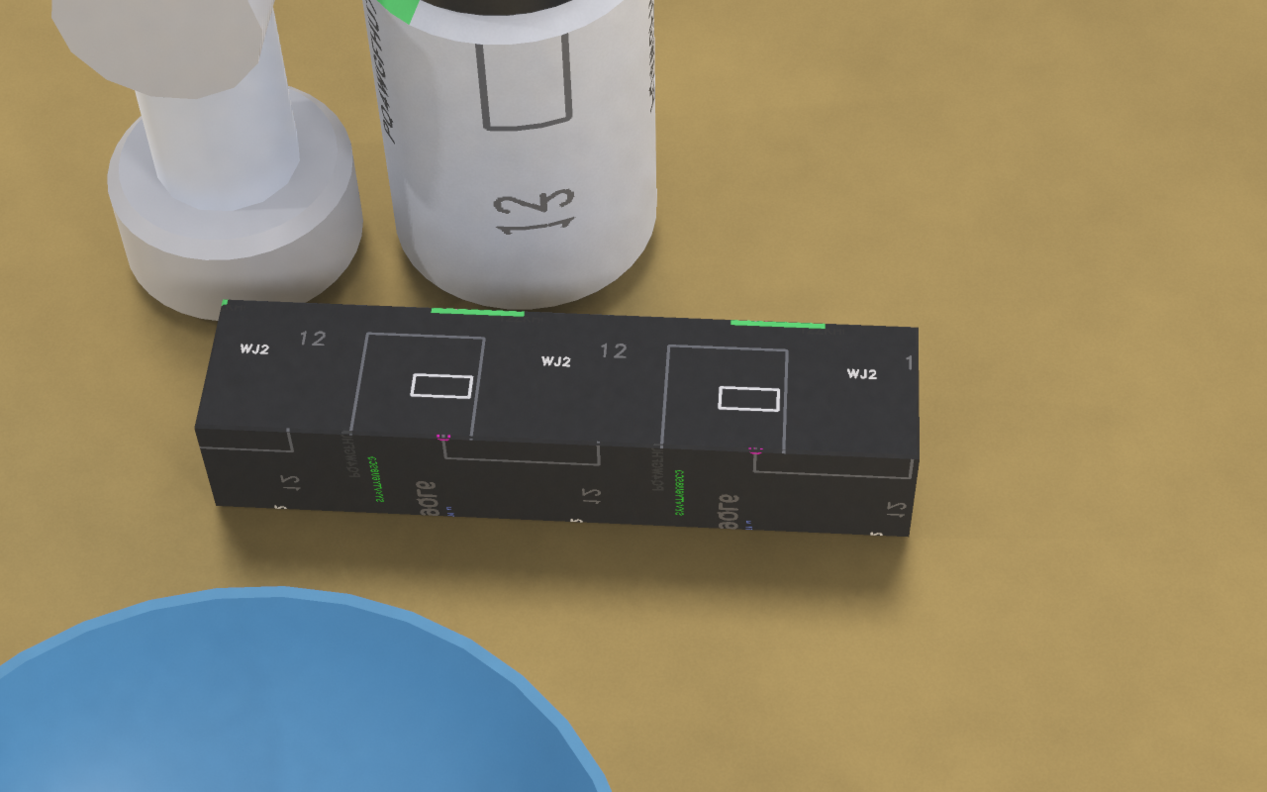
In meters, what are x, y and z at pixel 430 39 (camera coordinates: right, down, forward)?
(-0.052, -0.090, 0.593)

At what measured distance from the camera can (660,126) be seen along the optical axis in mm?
723

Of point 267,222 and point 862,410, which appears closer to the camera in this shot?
point 862,410

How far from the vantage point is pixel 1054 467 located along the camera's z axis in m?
0.643

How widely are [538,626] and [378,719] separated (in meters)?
0.065

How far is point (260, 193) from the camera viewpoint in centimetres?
65.7

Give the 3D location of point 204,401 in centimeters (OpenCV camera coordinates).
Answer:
(-11.3, 0.1, 61.5)

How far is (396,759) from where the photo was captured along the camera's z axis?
0.566m

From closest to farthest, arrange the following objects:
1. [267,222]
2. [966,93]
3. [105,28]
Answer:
[105,28], [267,222], [966,93]

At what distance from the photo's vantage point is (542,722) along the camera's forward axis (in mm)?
534

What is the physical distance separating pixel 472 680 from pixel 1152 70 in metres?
0.322

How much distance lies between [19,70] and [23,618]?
206 mm

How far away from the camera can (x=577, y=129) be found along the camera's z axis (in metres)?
0.620

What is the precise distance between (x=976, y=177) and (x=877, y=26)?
2.78 inches

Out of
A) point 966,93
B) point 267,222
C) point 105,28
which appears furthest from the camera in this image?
point 966,93

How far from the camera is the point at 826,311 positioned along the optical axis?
2.223ft

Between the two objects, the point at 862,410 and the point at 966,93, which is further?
the point at 966,93

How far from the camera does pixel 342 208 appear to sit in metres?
0.669

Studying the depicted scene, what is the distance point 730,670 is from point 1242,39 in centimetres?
28.4

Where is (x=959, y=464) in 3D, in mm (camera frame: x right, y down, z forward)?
(90, 19, 644)

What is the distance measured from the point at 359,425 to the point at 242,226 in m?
0.081

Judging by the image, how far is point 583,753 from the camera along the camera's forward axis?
52.6 cm
